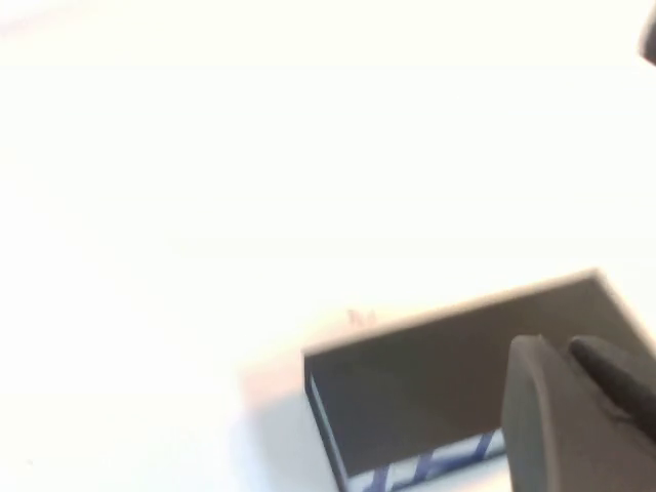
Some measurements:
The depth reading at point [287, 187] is 433 millimeters.
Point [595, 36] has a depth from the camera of 531 millimeters.
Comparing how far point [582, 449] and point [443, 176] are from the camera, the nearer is point [582, 449].
